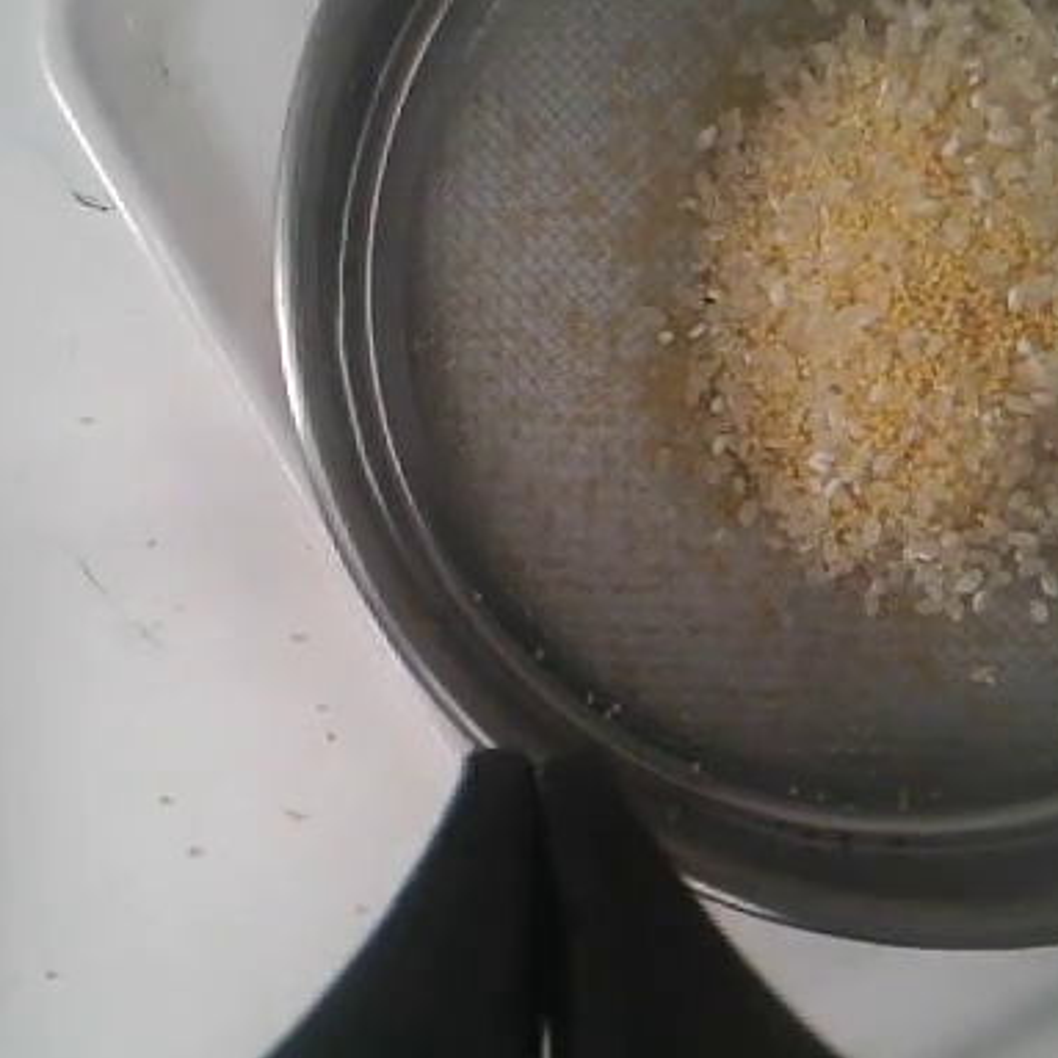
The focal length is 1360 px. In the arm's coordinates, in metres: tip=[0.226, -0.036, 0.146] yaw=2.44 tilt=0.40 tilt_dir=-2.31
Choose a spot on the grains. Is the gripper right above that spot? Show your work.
Grains: at (937, 302)
Spot straight below the gripper: (514, 707)
Error right in the image ≈ 0.073 m
Error up in the image ≈ 0.068 m
Image right, in the arm's axes = (cos(yaw), sin(yaw)) = (cos(2.44), sin(2.44)) = (-0.764, 0.645)
Image up, in the arm's axes = (-sin(yaw), cos(yaw)) = (-0.645, -0.764)
Move = error right · image right + error up · image up = 0.073 · (-0.764, 0.645) + 0.068 · (-0.645, -0.764) = (-0.100, -0.005) m
Target = tip + move = (0.226, -0.036) + (-0.100, -0.005) = (0.126, -0.041) m
Distance to move = √((-0.100)² + (-0.005)²) = 0.100 m
Lined up (within 0.02 m)? 0.100 ≥ 0.02, so no
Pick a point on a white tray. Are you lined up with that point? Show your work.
White tray: at (178, 120)
Spot straight below the gripper: (514, 707)
Error right in the image ≈ -0.063 m
Error up in the image ≈ 0.106 m
Image right, in the arm's axes = (cos(yaw), sin(yaw)) = (cos(2.44), sin(2.44)) = (-0.764, 0.645)
Image up, in the arm's axes = (-sin(yaw), cos(yaw)) = (-0.645, -0.764)
Move = error right · image right + error up · image up = -0.063 · (-0.764, 0.645) + 0.106 · (-0.645, -0.764) = (-0.020, -0.122) m
Target = tip + move = (0.226, -0.036) + (-0.020, -0.122) = (0.206, -0.158) m
Distance to move = √((-0.020)² + (-0.122)²) = 0.124 m
Lined up (within 0.02 m)? 0.124 ≥ 0.02, so no
